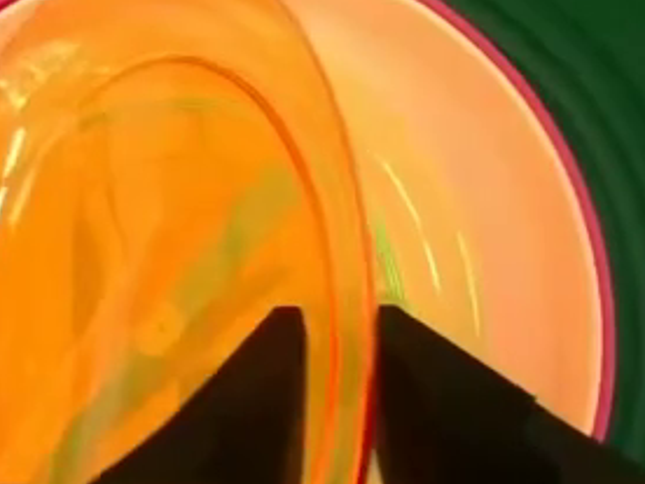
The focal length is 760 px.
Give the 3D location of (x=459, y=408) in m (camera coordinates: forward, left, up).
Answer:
(0.076, -0.013, -0.016)

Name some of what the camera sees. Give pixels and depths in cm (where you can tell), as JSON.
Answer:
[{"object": "small orange plate", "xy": [141, 244]}, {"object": "cream plate", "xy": [489, 171], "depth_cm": 19.2}]

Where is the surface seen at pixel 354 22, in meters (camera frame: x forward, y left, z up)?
(0.196, -0.008, 0.057)

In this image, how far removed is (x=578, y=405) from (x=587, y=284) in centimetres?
2.8

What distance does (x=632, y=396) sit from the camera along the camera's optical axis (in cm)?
19.3

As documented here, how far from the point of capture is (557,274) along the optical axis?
0.186 m

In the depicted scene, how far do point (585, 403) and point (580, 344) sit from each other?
0.013m

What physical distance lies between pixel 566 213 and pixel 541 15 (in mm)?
54

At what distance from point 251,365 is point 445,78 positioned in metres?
0.129

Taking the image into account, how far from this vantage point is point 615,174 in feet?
0.656

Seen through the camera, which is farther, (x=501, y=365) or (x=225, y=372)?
(x=501, y=365)

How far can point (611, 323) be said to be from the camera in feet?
0.608

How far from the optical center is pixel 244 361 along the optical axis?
3.35 inches

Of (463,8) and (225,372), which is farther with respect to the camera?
(463,8)

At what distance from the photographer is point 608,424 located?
0.623 ft

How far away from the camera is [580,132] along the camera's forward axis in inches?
7.95

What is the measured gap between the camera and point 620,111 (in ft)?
0.650
